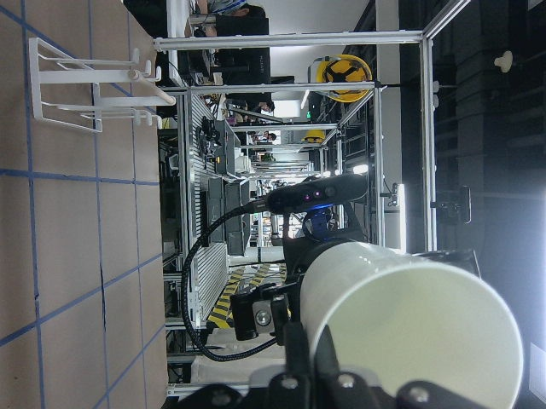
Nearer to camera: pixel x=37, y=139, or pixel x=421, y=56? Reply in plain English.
Comparing pixel x=37, y=139 and pixel x=421, y=56, the smaller distance from the camera belongs to pixel x=37, y=139.
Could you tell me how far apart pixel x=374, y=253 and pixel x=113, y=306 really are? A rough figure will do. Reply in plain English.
A straight line from pixel x=374, y=253 to pixel x=113, y=306 would be 0.91 m long.
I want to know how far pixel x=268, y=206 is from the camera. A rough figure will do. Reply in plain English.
The camera depth at pixel x=268, y=206 is 0.33 m.
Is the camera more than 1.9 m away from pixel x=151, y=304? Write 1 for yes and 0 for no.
0
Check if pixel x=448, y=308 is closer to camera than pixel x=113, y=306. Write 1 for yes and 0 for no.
1
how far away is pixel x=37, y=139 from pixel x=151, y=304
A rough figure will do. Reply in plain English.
Straight-line distance, pixel x=151, y=304 to pixel x=37, y=139: 0.71 m.
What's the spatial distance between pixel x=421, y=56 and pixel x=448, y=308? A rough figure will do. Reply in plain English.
Measured in 3D, the distance from pixel x=421, y=56 to pixel x=448, y=308 is 1.26 m.
